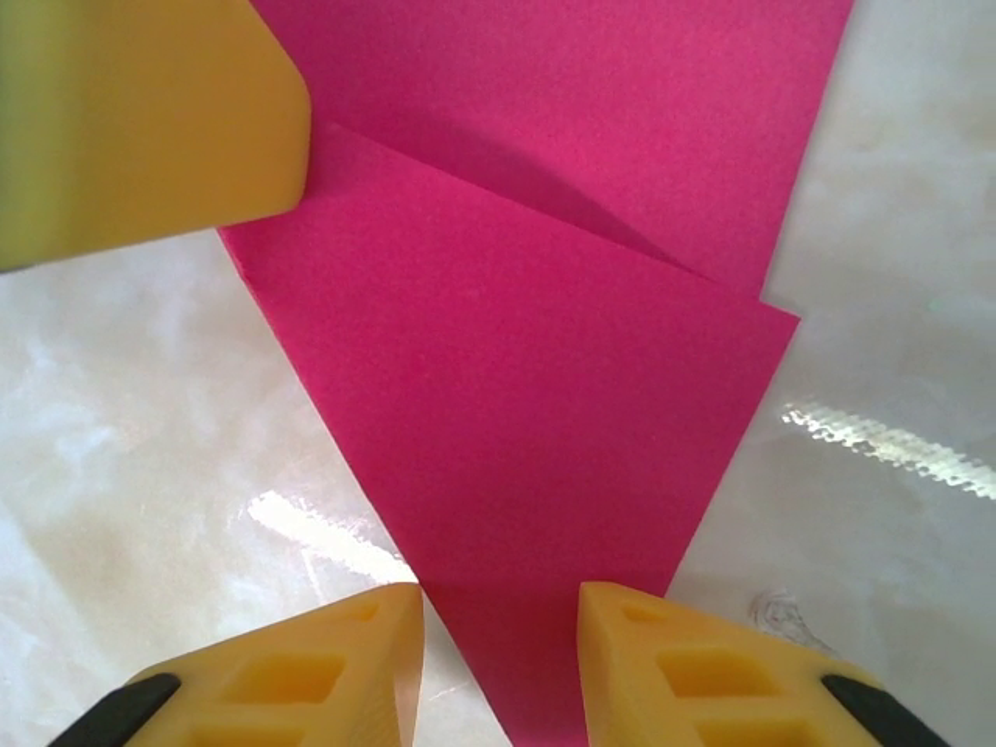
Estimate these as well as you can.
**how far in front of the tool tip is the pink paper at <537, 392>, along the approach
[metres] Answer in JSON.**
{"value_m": 0.014}

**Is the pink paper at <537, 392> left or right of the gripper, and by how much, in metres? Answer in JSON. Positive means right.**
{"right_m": 0.005}

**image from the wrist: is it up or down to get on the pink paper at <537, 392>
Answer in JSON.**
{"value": "up"}

